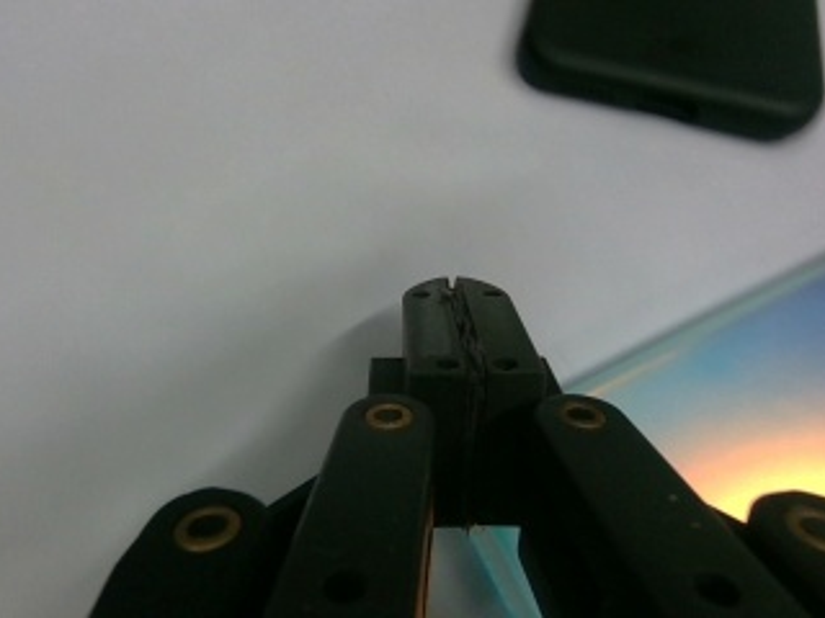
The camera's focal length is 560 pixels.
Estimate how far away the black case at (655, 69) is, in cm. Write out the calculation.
True size ≈ 7.7 cm
Edge pixels: (519, 69), (821, 69)
Apparent size = 821 − 519 = 302 px
Depth = focal length × true size ÷ apparent size = 560 × 7.7 ÷ 302 = 14.3 cm
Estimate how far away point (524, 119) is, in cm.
14.3
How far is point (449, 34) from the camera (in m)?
0.157
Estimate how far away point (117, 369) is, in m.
0.110
